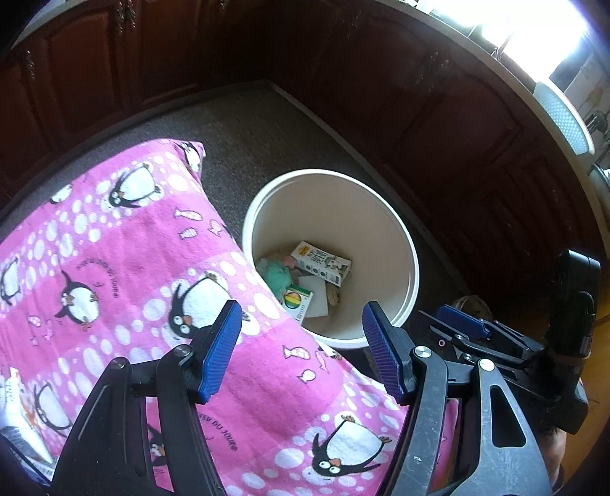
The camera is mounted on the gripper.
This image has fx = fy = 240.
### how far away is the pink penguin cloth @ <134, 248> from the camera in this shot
Looks like 0.155 meters.

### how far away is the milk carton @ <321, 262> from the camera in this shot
Looks like 0.482 meters.

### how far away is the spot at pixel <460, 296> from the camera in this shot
Looks like 0.926 meters.

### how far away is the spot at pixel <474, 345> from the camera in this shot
Looks like 0.118 meters.

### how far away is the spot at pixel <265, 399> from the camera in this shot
Looks like 0.135 meters.

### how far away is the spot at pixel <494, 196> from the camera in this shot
Looks like 0.629 meters.

